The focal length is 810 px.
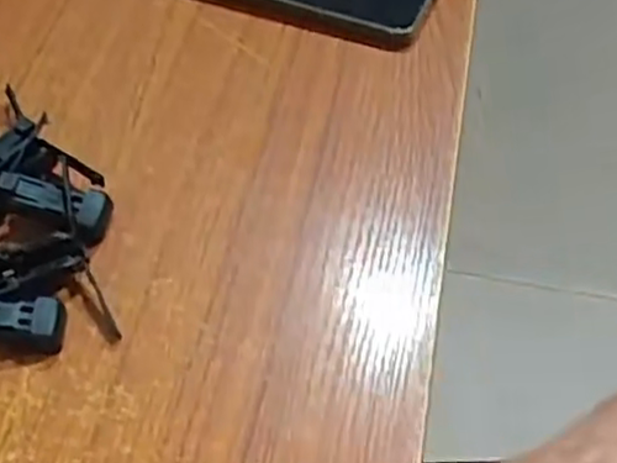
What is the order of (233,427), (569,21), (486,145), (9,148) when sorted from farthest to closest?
(486,145) > (569,21) > (9,148) > (233,427)

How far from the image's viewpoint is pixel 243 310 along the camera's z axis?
0.34 m

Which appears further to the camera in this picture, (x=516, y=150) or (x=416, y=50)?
(x=516, y=150)

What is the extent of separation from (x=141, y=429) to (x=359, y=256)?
118 millimetres

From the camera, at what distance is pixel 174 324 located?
0.33m

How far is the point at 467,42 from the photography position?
1.406ft

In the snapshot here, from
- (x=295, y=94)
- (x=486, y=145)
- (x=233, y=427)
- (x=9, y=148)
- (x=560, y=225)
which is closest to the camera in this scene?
(x=233, y=427)

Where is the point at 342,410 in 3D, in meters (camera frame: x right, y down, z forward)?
(0.013, 0.069, 0.314)

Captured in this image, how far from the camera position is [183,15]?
45.9cm

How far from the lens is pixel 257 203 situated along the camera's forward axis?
37.3 cm

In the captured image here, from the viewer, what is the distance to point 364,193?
381 mm

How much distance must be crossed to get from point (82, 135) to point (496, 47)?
1086mm

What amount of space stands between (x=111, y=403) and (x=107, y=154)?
0.13 metres

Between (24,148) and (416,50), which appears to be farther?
(416,50)

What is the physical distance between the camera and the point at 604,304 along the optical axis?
3.305 feet

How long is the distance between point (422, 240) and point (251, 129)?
0.343 feet

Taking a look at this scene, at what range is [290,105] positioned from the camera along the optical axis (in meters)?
0.42

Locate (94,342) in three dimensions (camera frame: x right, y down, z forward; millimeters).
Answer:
(-88, 46, 330)

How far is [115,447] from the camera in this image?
30.4 centimetres

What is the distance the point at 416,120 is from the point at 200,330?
0.512 ft

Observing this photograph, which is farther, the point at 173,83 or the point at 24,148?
the point at 173,83

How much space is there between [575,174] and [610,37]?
341mm

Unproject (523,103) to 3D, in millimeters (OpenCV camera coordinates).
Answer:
(391, -233, 1476)
